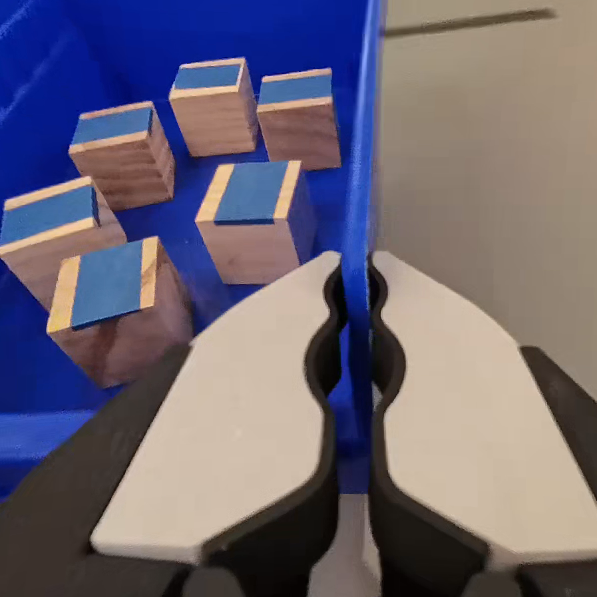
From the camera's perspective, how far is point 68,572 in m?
0.064

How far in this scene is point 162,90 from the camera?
368mm

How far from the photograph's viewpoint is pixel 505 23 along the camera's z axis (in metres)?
0.484

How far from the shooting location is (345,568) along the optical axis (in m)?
0.193

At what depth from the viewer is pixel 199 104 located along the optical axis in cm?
29.6

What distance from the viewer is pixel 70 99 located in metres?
0.334

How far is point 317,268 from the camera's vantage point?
0.381 ft

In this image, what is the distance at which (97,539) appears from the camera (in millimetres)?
67

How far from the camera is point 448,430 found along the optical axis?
0.076 m
